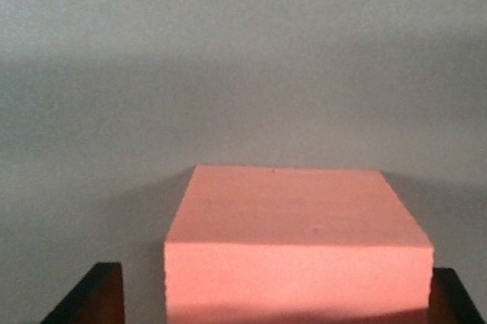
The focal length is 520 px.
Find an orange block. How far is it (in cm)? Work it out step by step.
Position in the image: (299, 268)
Endpoints: (166, 289), (428, 289)
Apparent span = 428 - 166 = 262 px
Real span ≈ 6.1 cm
Depth = focal length × real span / apparent span = 520 × 6.1 / 262 = 12.1 cm
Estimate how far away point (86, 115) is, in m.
0.165
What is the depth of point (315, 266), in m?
0.118
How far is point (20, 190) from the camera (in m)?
0.167
